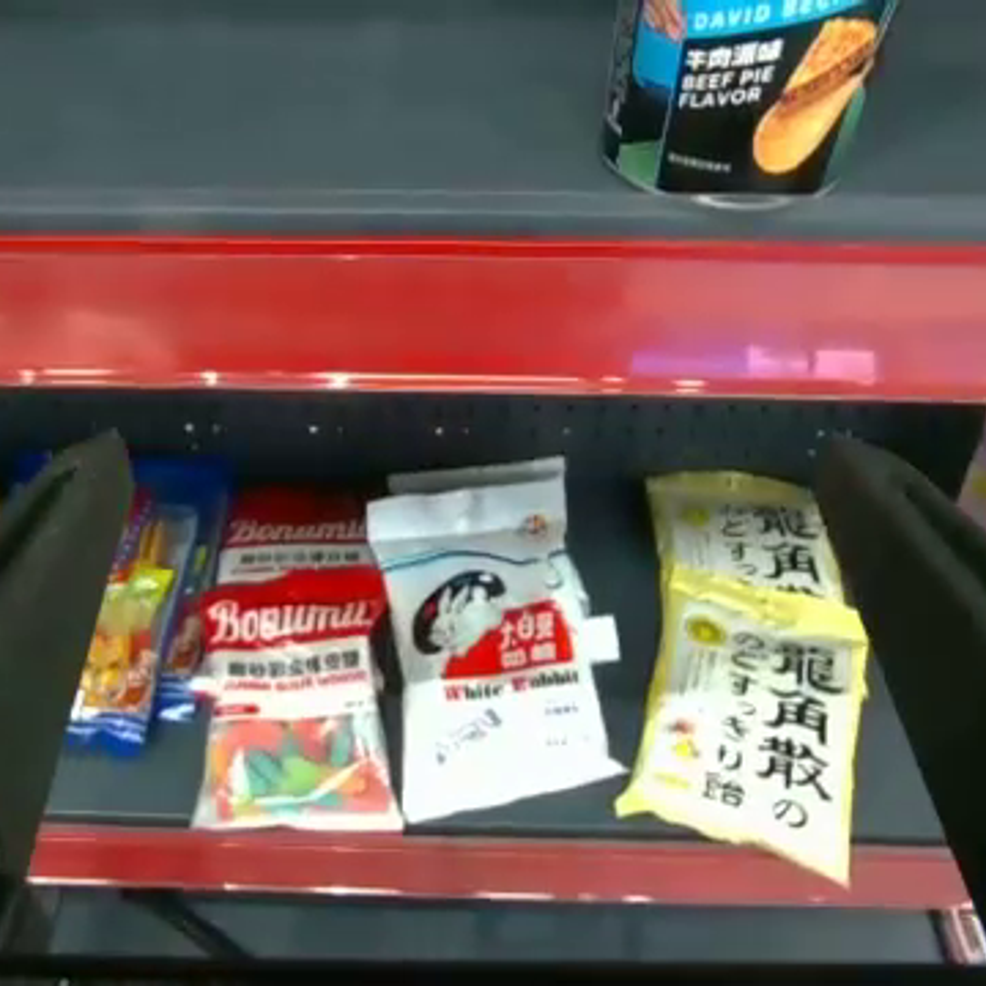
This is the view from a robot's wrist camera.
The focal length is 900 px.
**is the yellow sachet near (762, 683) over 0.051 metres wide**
Yes.

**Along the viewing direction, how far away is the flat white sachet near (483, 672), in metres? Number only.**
0.57

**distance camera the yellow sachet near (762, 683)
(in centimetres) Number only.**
58

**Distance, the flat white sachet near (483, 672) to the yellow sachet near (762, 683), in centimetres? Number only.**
18

